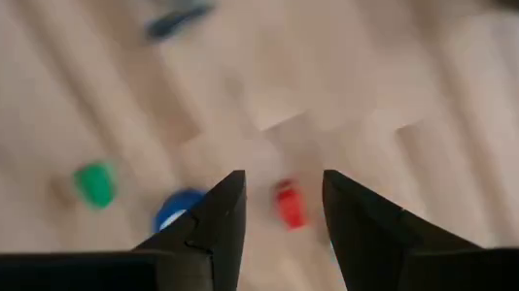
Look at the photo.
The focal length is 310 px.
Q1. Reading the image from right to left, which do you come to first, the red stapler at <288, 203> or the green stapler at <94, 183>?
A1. the red stapler

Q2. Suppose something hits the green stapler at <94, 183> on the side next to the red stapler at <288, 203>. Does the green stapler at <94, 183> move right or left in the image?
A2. left

